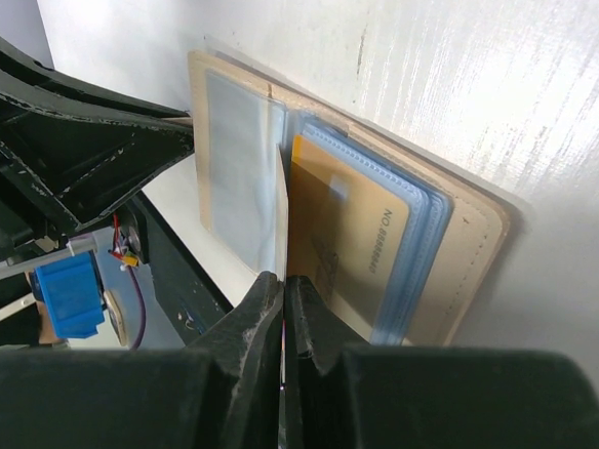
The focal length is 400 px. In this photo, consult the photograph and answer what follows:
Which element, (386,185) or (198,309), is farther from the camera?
(198,309)

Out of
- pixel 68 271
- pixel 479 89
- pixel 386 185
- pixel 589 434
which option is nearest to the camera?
pixel 589 434

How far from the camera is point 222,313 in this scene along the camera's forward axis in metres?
0.307

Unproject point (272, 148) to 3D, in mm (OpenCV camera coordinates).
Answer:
(-12, -32, 171)

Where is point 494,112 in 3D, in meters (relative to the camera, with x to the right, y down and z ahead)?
(0.047, -0.027, 0.098)

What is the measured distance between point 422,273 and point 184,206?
0.222m

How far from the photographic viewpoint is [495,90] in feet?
0.315

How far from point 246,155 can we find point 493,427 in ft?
0.558

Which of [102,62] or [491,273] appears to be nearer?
[491,273]

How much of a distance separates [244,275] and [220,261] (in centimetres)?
3.6

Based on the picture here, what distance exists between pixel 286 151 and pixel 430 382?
14.0 cm

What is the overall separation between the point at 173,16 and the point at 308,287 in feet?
0.588

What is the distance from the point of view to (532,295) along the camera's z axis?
0.342 feet

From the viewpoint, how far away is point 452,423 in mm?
30

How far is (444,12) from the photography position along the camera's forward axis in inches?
3.94

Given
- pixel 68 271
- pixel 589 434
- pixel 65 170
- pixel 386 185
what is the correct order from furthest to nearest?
pixel 68 271
pixel 65 170
pixel 386 185
pixel 589 434

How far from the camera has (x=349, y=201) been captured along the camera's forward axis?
140 millimetres

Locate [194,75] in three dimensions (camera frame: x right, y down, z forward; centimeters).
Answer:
(-5.3, -7.5, 20.1)

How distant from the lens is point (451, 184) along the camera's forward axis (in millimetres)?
108

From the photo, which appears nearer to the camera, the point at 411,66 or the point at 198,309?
the point at 411,66

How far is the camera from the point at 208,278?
1.045ft

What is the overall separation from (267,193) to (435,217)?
9.0cm

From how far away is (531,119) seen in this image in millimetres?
92
